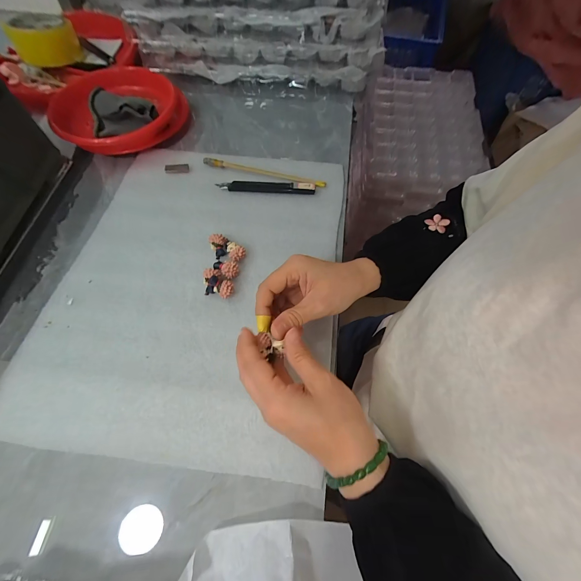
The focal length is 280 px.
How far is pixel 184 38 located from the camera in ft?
1.45

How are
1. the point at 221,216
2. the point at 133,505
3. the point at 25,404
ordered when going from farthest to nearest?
the point at 221,216
the point at 25,404
the point at 133,505

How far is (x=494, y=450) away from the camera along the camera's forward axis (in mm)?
172

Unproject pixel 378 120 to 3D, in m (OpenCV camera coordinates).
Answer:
(0.215, -0.416, 0.681)

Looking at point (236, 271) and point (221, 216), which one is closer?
point (236, 271)

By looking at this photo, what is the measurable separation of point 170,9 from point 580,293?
1.980 feet

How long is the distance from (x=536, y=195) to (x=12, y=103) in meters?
0.57

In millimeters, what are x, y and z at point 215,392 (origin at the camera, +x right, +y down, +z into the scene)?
(-76, 104, 283)

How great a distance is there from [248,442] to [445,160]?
721mm

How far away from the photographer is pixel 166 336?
0.31 meters

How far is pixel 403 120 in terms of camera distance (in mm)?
689

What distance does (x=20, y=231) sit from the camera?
1.206 ft

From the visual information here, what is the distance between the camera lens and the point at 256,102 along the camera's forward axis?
48.6 cm

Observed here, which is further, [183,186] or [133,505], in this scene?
[183,186]

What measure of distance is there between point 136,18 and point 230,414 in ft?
1.96

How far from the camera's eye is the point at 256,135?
1.502 feet

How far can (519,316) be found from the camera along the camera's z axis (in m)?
0.18

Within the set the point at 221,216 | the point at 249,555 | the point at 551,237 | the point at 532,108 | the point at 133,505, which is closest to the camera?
the point at 551,237

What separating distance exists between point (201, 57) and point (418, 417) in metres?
0.60

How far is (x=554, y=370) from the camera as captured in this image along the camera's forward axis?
6.30 inches

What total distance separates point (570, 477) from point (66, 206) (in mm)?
560

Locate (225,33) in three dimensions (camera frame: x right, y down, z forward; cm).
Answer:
(-10.1, -40.0, 43.5)

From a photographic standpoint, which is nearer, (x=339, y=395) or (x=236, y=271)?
(x=339, y=395)
